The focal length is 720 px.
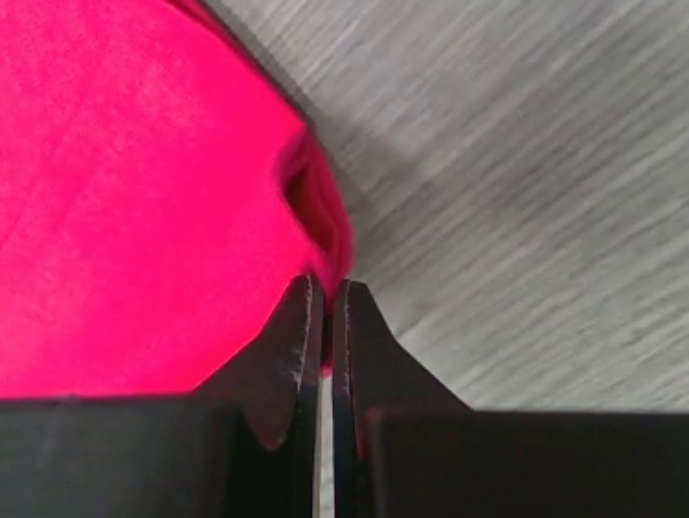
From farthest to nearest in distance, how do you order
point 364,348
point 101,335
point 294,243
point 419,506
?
point 101,335 → point 294,243 → point 364,348 → point 419,506

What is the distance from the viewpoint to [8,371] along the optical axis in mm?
262

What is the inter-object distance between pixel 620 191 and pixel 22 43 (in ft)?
0.582

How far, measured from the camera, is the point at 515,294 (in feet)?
0.565

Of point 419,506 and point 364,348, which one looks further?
point 364,348

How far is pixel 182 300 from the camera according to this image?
0.708 feet

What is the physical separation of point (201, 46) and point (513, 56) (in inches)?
3.29

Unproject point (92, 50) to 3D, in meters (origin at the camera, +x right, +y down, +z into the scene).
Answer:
(-0.073, -0.061, 0.205)

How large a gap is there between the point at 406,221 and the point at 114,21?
10.1 centimetres

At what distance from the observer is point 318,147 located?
184 mm

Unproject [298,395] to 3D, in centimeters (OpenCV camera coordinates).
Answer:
(-0.5, 1.6, 8.6)

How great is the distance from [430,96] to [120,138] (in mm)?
96

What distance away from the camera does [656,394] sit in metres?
0.164

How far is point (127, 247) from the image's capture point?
0.220 m

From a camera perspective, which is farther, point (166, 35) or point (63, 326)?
point (63, 326)

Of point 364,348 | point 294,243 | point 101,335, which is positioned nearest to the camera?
point 364,348

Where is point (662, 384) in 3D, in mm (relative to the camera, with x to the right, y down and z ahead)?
(71, 28, 163)

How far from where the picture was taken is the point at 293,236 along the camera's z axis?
7.43 inches

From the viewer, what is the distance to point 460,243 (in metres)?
0.175

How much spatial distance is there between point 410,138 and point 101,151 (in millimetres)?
98

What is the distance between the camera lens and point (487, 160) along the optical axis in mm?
166

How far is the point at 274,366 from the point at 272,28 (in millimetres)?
113

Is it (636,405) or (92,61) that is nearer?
(636,405)
